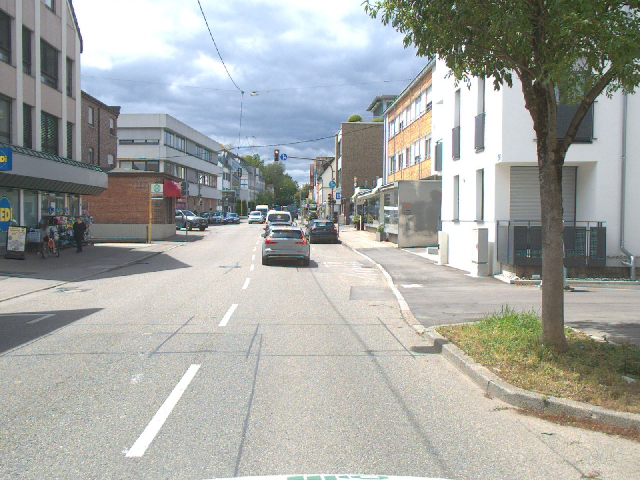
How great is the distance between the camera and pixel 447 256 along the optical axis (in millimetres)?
24744

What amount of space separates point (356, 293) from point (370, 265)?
1001cm

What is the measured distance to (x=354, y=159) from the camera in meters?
72.1

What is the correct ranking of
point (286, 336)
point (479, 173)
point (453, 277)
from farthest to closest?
point (479, 173) > point (453, 277) > point (286, 336)

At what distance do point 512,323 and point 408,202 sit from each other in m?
25.3

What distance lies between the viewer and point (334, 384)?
6.59m

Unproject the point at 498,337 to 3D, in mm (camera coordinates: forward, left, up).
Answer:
(8333, -2284, -1186)

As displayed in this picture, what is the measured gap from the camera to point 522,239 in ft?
58.3

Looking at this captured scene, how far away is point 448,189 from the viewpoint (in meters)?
24.9

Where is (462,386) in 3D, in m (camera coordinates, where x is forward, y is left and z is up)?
(6.53, -1.43, -1.40)

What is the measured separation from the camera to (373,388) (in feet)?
21.1

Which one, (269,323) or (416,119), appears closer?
(269,323)

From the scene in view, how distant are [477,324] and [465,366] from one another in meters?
2.57

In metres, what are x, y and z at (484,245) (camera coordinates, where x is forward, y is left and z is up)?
(19.28, -4.87, -0.17)

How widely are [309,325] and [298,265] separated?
50.6 feet

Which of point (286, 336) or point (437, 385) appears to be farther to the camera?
point (286, 336)

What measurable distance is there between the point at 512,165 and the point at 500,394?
1412cm

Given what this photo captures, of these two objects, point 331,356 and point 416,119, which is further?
point 416,119

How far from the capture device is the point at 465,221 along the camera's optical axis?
22525 millimetres

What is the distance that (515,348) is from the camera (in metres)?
7.58

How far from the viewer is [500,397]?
6121mm

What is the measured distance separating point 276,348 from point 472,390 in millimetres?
2859

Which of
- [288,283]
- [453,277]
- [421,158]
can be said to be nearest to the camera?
[288,283]
